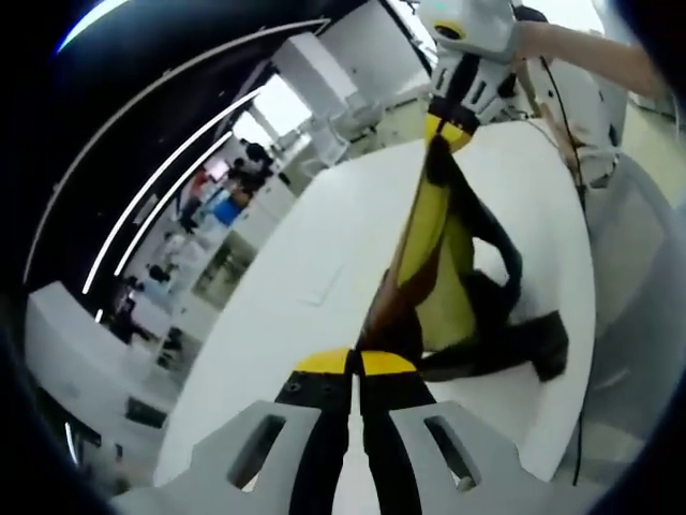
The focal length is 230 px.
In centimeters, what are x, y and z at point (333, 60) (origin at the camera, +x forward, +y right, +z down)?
(332.3, -35.7, -378.1)

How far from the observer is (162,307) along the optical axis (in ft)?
5.579

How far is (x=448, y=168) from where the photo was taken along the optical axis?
0.571ft

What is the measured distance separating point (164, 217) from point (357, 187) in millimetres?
7720

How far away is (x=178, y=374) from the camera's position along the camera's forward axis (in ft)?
5.787

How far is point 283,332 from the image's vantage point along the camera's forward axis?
22.39 inches

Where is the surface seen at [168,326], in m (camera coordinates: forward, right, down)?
(1.612, -1.806, 0.739)

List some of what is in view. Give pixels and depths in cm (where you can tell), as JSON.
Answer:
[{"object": "white table", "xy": [291, 290], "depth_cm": 67.4}, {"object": "chair", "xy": [643, 268]}]

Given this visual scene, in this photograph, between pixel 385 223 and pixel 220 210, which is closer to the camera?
pixel 385 223

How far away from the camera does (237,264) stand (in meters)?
3.489

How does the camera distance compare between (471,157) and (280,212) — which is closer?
(471,157)

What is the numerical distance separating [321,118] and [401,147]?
178.3cm

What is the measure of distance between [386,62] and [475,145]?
4549 millimetres

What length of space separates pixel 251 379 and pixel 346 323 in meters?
0.340

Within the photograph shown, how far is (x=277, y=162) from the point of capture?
10.485ft

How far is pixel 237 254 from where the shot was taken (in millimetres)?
2975

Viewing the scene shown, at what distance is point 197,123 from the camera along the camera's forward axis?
3.665 m

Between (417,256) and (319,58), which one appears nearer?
(417,256)
